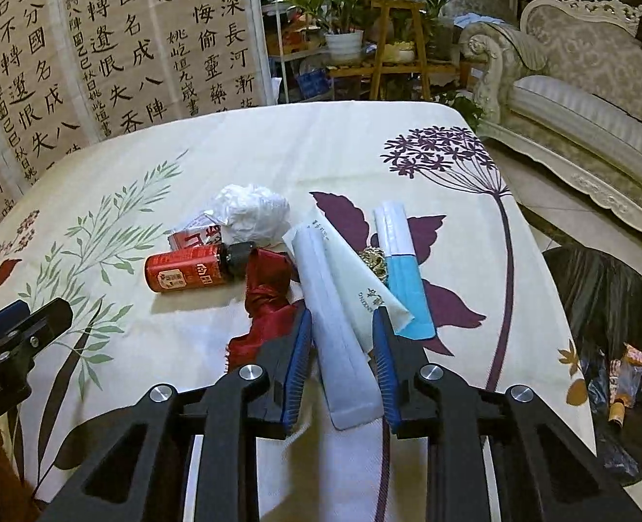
**Question:** What is the distance between the camera and point (234, 152)? Tell me briefly.
**Answer:** The photo places point (234, 152) at a depth of 288 mm.

**Question:** Camera distance of point (587, 183)? Tell me briefly.
**Answer:** The photo places point (587, 183) at a depth of 940 mm.

**Question:** I want to know how far point (310, 474) is from the camera. Tell me briefly.
**Answer:** Point (310, 474) lies at roughly 102 mm from the camera.

**Question:** Find the real distance, not the image one, between point (98, 330) and point (486, 292). Use a full sentence.
**Answer:** A string stretched from point (98, 330) to point (486, 292) would measure 244 mm.

**Question:** distance between point (219, 354) and point (554, 203)? Tell me briefly.
**Answer:** The distance of point (219, 354) from point (554, 203) is about 1486 mm.

**Question:** Find which of point (486, 292) and point (554, 203) lies farther from the camera. Use a full sentence.
**Answer:** Of point (486, 292) and point (554, 203), the more remote from the camera is point (554, 203).

**Question:** How far is point (219, 354) from me, looking through this camera? Tell me briefly.
**Answer:** Point (219, 354) appears at a camera distance of 144 mm.

**Question:** Camera-to-point (98, 330) range? Use a full sentence.
**Answer:** Relative to the camera, point (98, 330) sits at a depth of 158 mm.

